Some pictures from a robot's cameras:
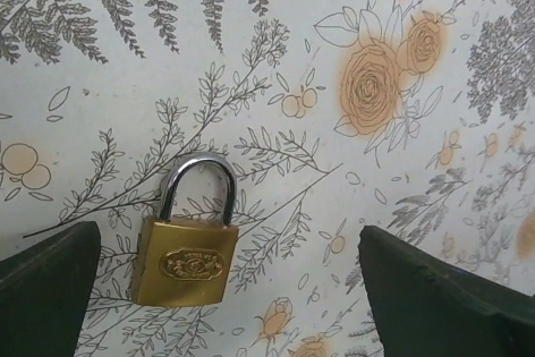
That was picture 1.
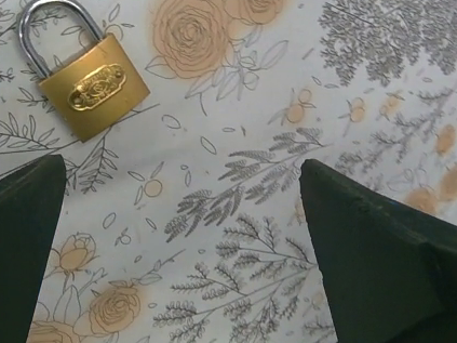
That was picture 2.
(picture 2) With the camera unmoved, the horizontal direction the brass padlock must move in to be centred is right.
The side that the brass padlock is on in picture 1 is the left.
